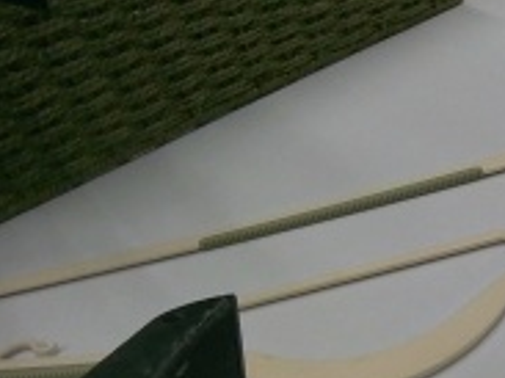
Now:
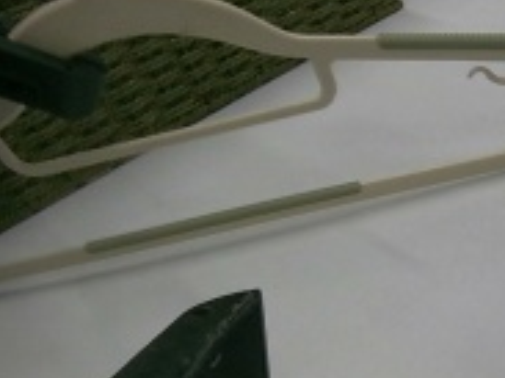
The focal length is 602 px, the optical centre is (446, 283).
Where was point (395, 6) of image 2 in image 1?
[455, 1]
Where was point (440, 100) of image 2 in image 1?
[504, 100]
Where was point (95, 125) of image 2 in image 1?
[144, 100]
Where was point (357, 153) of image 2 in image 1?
[416, 149]
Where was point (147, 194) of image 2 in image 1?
[193, 176]
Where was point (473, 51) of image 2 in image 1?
moved
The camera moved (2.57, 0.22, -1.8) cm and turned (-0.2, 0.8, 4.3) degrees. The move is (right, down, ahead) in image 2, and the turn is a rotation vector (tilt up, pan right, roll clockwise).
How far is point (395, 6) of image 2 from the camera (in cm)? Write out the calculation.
Same point in image 1: (455, 1)
Lens distortion: small
With the camera's turn undone = (455, 1) rotated by (0.2, -0.8, -4.3) degrees = (425, -1)
Parallax in x = 425 - 395 = 30 px
Pixels from centre = 425 - 446 = -21 px
Depth = (focal length * move right - pixels from centre * move ahead) / parallax = (602 * 2.57 - (-21) * (-1.8)) / 30 = (1547.14 - 37.8) / 30 = 1509.34 / 30 = 50.3 cm
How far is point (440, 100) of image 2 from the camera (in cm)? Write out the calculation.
Same point in image 1: (504, 100)
Lens distortion: small
With the camera's turn undone = (504, 100) rotated by (0.2, -0.8, -4.3) degrees = (482, 94)
Parallax in x = 482 - 440 = 42 px
Pixels from centre = 482 - 446 = 36 px
Depth = (focal length * move right - pixels from centre * move ahead) / parallax = (602 * 2.57 - 36 * (-1.8)) / 42 = (1547.14 - (-64.8)) / 42 = 1611.94 / 42 = 38.4 cm
